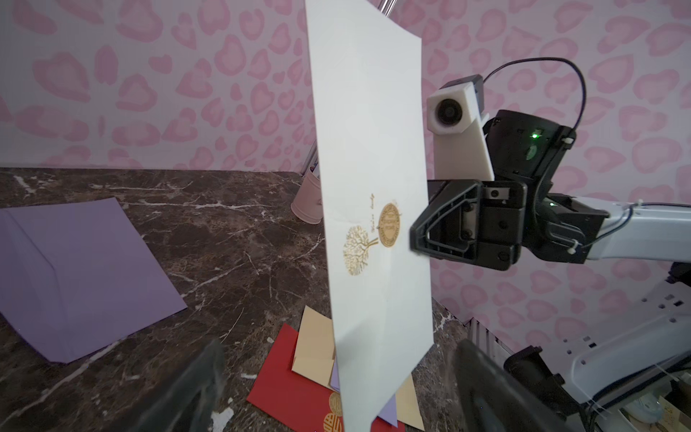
Counting sideways only, which of the purple envelope located at (87, 287) or the white envelope located at (365, 54) sits farther from the left side of the frame?
The white envelope.
Scanning the image from left to right, is the purple envelope located at (87, 287) passed before the white envelope located at (365, 54)?
Yes.
Would the purple envelope located at (87, 287) lead if the purple envelope located at (87, 287) and the round gold seal located at (389, 218) got reeled in toward the camera together?
No.
